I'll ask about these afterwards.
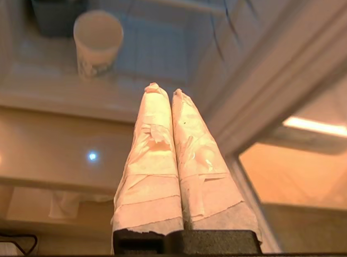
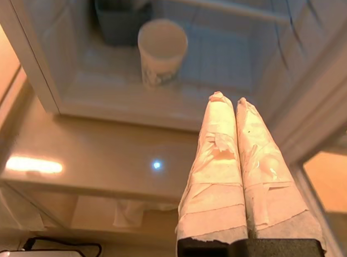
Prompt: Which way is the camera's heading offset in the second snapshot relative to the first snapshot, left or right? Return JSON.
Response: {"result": "left"}

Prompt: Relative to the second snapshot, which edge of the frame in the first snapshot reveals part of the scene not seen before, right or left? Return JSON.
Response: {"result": "right"}

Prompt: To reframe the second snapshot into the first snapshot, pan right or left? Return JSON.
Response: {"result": "right"}

